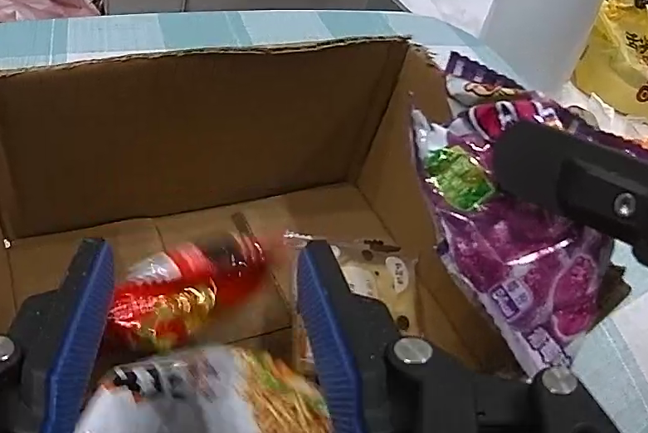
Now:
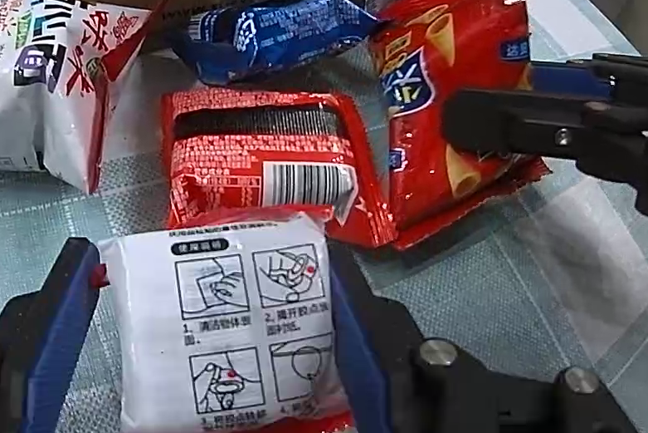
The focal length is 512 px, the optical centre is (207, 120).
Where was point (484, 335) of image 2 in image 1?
out of view
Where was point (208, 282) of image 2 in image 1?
out of view
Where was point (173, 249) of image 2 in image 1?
out of view
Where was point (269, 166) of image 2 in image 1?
out of view
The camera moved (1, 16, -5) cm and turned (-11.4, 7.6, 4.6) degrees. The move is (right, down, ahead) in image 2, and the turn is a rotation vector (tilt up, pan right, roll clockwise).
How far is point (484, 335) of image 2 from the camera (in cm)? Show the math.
Match in image 1: out of view, so can't triangulate
Depth ≈ 15.4 cm
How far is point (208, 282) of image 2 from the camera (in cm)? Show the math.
Match in image 1: out of view, so can't triangulate
Depth ≈ 11.2 cm
